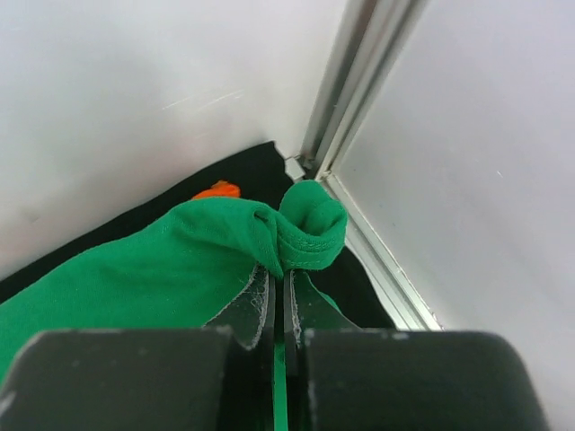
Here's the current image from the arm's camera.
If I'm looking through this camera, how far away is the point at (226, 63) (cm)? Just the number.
18.3
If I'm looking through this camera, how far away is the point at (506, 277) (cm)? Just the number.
23.2
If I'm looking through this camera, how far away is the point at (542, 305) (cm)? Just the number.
21.7
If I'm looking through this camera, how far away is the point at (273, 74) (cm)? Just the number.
21.5
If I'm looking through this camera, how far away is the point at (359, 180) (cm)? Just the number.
33.0
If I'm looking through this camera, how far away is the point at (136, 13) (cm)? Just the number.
13.2
